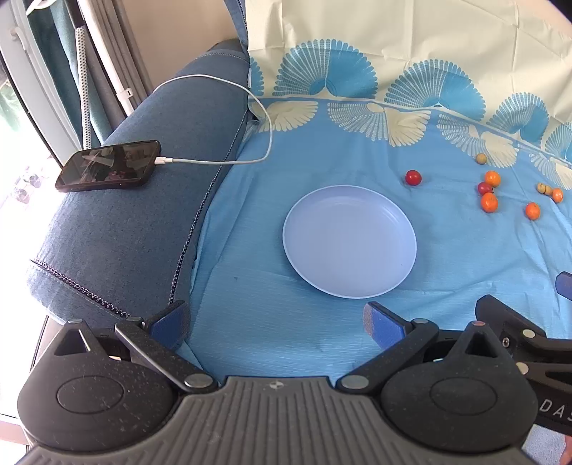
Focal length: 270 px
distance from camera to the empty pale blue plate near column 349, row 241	38 centimetres.
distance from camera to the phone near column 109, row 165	28 centimetres.
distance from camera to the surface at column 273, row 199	44 centimetres.
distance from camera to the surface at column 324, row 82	56 centimetres.
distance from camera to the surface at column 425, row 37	41 centimetres.
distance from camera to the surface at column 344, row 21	44 centimetres.
